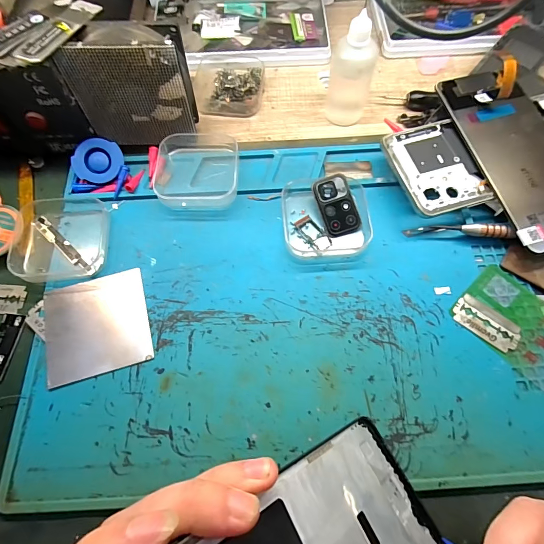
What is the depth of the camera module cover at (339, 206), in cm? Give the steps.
Edge pixels: (327, 176), (346, 234)
True size: about 4.6 cm
Size in the image = sqrt((346 - 327)^2 + (234 - 176)^2) = 61 px
Focal length: about 340 px
Depth = focal length * true size / size in the image = 340 * 4.6 / 61 = 25.6 cm
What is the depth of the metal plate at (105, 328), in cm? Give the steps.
Edge pixels: (44, 342), (148, 314)
True size: about 7.3 cm
Size in the image = sqrt((148 - 44)^2 + (342 - 314)^2) = 108 px
Depth = focal length * true size / size in the image = 340 * 7.3 / 108 = 23.0 cm
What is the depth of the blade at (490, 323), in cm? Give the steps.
Edge pixels: (455, 303), (518, 345)
True size: about 5.0 cm
Size in the image = sqrt((518 - 455)^2 + (345 - 303)^2) = 76 px
Depth = focal length * true size / size in the image = 340 * 5.0 / 76 = 22.4 cm
